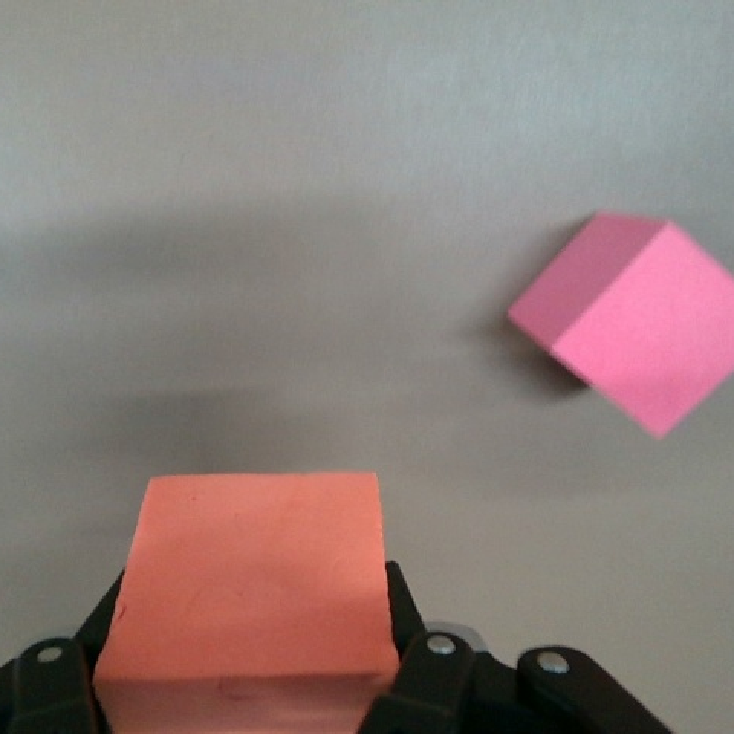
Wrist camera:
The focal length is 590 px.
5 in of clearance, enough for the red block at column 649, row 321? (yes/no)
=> yes
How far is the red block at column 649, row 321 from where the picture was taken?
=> 21.5 cm
